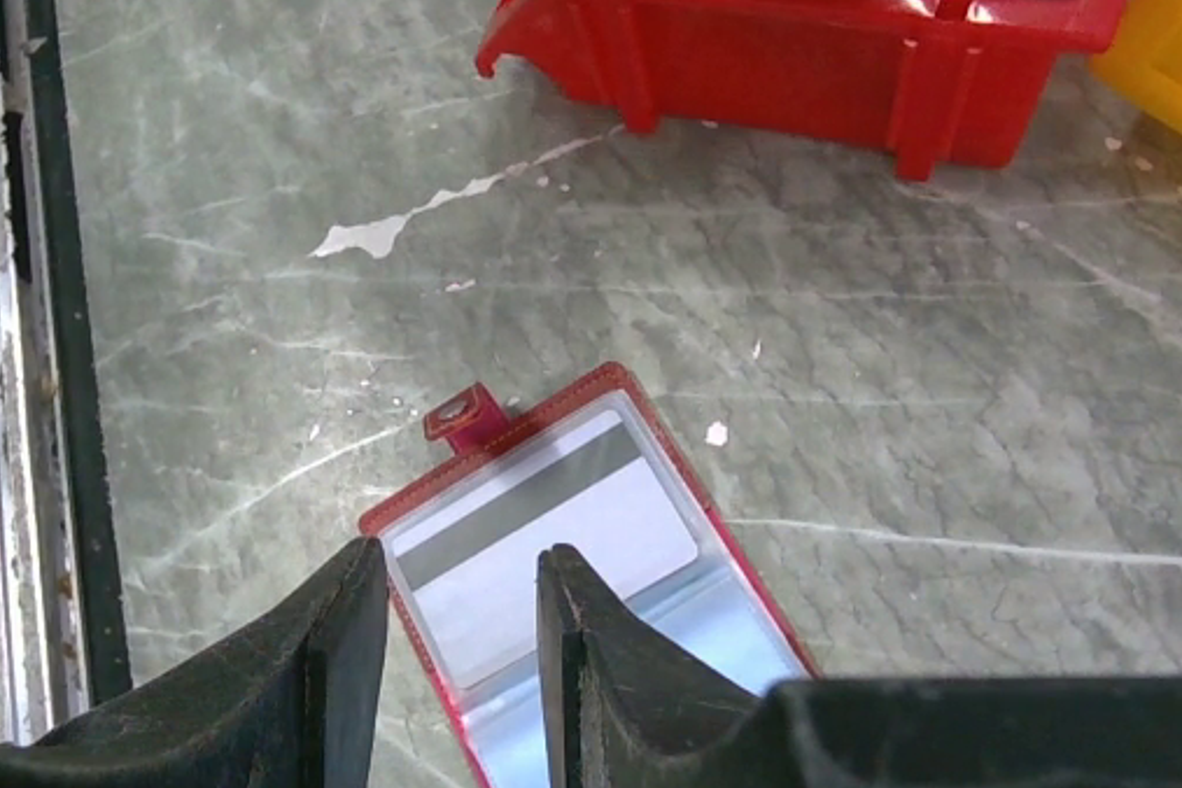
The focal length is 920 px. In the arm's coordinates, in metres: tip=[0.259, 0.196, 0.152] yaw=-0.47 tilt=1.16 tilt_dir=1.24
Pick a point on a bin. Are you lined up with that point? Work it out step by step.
Bin: at (926, 75)
Going straight down, the gripper lands at: (626, 614)
Gap right in the picture ≈ 0.093 m
Gap up in the picture ≈ 0.135 m
Picture right, in the arm's axes = (cos(yaw), sin(yaw)) = (cos(-0.47), sin(-0.47)) = (0.892, -0.453)
Picture up, in the arm's axes = (-sin(yaw), cos(yaw)) = (0.453, 0.892)
Move = gap right × picture right + gap up × picture up = 0.093 × (0.892, -0.453) + 0.135 × (0.453, 0.892) = (0.144, 0.078) m
Target = tip + move = (0.259, 0.196) + (0.144, 0.078) = (0.403, 0.274) m
Distance to move = √(0.144² + 0.078²) = 0.164 m
Lined up (within 0.02 m)? 0.164 ≥ 0.02, so no
